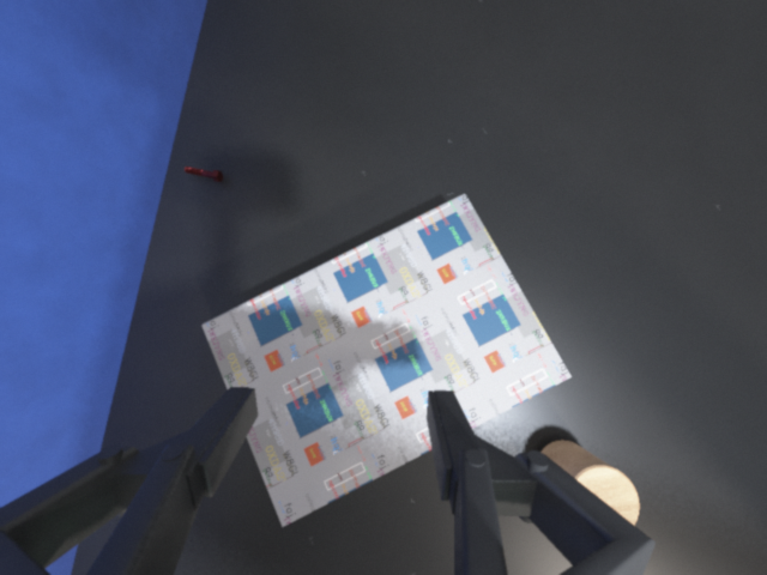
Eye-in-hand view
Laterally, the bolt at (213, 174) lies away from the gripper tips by 111 mm left.
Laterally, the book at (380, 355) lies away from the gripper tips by 12 mm right.
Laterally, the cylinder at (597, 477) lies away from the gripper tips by 125 mm right.
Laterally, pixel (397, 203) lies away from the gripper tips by 24 mm right.
